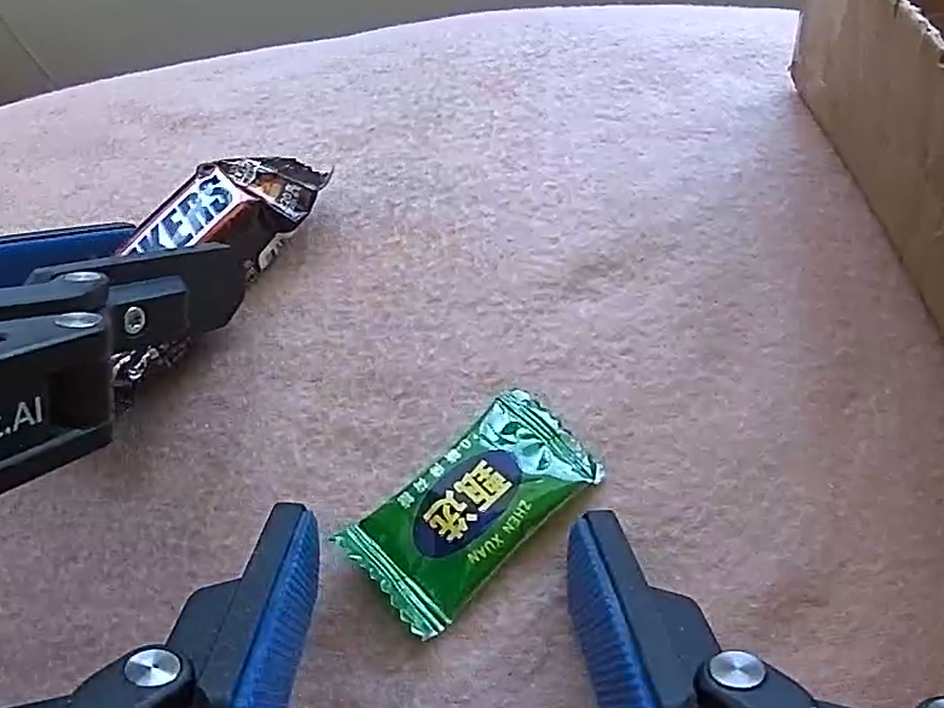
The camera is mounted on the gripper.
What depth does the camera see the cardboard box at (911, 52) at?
It's roughly 11.0 centimetres from the lens.
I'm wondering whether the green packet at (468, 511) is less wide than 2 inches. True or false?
true
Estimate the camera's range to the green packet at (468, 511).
Estimated at 12.5 centimetres.
